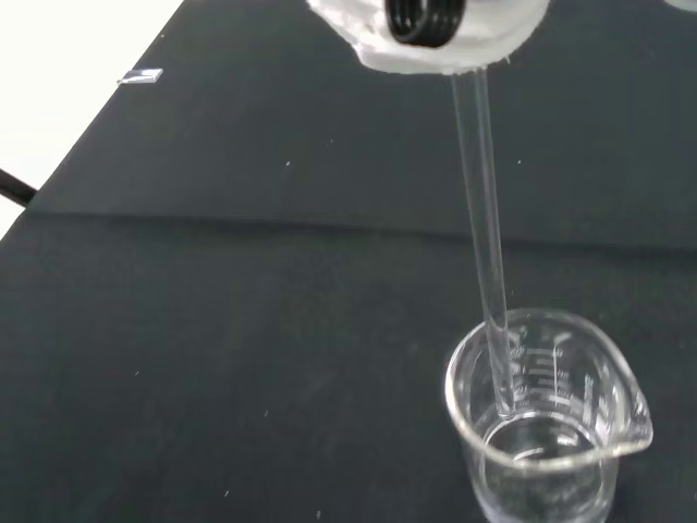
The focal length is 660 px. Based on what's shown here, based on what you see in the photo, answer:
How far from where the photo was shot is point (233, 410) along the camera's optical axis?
39.2 centimetres

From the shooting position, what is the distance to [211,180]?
536 millimetres

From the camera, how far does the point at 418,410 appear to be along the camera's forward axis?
1.197 feet

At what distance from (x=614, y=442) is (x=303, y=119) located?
1.287 ft

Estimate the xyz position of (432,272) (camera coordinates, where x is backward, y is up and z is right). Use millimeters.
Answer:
(-424, -7, 52)

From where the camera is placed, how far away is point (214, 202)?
1.697 feet

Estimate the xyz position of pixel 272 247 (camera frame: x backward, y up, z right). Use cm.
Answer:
(-47.1, 1.0, -5.6)

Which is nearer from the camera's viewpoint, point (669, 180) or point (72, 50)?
point (669, 180)

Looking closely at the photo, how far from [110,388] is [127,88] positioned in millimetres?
350

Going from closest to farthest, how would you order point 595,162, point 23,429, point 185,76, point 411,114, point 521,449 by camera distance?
point 521,449, point 23,429, point 595,162, point 411,114, point 185,76

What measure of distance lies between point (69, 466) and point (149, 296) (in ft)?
0.406

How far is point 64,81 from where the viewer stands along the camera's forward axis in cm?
69.4

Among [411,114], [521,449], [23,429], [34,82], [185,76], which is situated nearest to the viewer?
[521,449]

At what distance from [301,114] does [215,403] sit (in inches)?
10.71

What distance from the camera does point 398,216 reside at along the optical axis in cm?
46.3

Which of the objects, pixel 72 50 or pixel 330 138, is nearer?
pixel 330 138

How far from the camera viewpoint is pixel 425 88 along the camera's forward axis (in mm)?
549

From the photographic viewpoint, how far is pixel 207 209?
513mm

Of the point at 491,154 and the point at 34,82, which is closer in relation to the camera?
the point at 491,154

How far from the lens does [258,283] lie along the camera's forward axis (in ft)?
1.482

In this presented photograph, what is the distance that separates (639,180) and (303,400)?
0.844 feet

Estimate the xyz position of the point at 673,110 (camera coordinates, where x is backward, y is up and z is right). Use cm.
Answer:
(-46.9, 10.6, 22.5)

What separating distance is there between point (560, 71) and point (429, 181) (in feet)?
0.486
